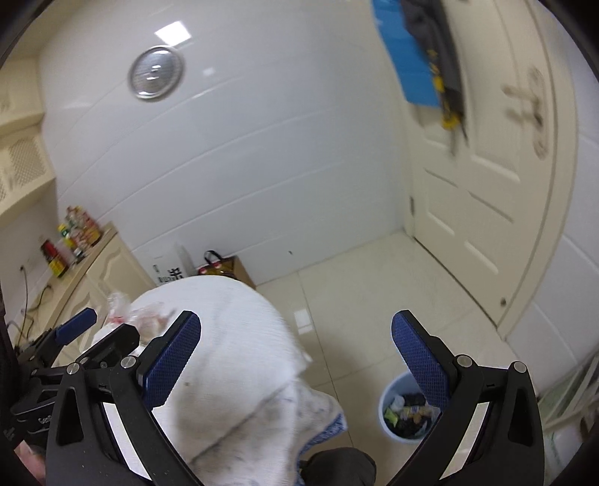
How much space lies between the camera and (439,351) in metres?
0.070

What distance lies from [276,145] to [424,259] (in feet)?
3.295

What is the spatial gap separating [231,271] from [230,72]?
0.978 meters

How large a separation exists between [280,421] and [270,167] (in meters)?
1.040

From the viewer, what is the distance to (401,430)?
50.7 cm

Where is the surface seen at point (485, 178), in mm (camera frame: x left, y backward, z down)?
(-677, -578, -240)

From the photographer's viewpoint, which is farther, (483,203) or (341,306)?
(341,306)

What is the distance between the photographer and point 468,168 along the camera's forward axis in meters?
0.644

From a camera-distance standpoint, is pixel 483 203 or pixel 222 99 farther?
pixel 222 99

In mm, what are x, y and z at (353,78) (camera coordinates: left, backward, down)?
(-293, -880, -818)

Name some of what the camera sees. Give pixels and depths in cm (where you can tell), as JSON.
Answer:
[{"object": "blue trash bin", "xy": [404, 411], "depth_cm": 55.2}, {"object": "cream cabinet", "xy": [94, 273]}]

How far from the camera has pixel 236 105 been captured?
2.870ft

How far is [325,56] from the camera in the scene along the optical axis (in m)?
0.805

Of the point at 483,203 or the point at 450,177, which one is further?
the point at 450,177

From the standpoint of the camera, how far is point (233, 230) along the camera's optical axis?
1.201m

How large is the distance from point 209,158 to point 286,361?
982 mm

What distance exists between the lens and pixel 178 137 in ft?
2.926

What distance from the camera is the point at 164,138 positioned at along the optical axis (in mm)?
875
